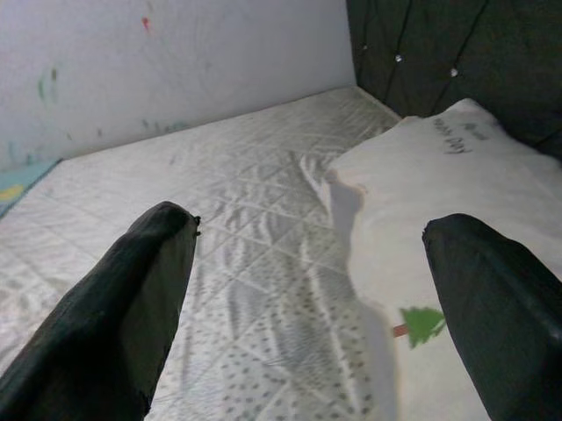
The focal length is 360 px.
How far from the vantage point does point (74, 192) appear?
115.1cm

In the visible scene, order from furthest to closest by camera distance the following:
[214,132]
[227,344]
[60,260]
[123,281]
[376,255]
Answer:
[214,132]
[60,260]
[227,344]
[376,255]
[123,281]

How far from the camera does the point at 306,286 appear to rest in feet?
1.960

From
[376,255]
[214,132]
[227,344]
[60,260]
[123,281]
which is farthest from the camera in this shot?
[214,132]

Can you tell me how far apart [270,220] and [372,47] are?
71.7 cm

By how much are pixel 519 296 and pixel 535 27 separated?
61.9 centimetres

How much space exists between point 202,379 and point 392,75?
3.069 feet

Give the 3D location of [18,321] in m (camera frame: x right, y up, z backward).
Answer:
(-0.497, -0.217, -0.679)

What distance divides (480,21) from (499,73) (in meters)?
0.099

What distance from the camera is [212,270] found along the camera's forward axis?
0.675 metres

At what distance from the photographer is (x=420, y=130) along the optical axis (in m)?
0.615

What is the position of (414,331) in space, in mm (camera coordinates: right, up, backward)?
(130, -123, -353)

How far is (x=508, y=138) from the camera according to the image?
0.561 meters

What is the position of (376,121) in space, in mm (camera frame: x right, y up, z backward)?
(285, 257, -1085)

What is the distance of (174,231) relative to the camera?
0.266 feet

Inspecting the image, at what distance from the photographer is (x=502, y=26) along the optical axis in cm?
58.0

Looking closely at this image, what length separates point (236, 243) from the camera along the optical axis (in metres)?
0.732

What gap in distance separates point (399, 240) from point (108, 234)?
727mm

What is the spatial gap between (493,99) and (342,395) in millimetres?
560

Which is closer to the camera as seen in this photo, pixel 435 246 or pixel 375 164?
pixel 435 246

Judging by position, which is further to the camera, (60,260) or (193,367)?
(60,260)

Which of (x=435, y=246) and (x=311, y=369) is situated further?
(x=311, y=369)

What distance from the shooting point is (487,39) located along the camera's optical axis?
619 mm
